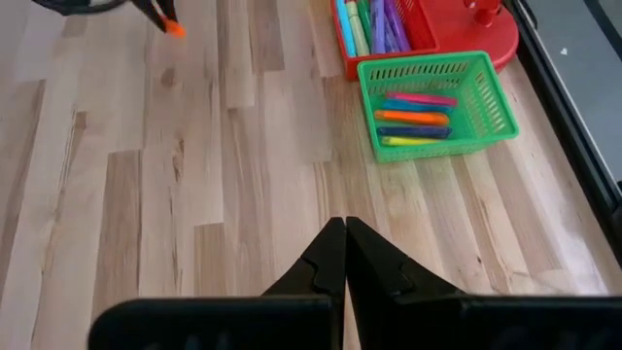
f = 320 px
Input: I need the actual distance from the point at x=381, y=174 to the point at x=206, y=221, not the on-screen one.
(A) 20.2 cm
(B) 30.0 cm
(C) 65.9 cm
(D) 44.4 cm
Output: (A) 20.2 cm
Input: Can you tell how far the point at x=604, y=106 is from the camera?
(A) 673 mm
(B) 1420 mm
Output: (B) 1420 mm
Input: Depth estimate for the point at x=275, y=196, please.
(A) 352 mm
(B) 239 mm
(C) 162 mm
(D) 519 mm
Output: (A) 352 mm
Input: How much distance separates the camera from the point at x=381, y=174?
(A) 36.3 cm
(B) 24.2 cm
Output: (A) 36.3 cm
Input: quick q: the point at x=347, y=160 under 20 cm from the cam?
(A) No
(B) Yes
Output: (A) No
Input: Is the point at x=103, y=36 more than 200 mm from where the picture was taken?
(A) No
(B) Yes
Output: (B) Yes
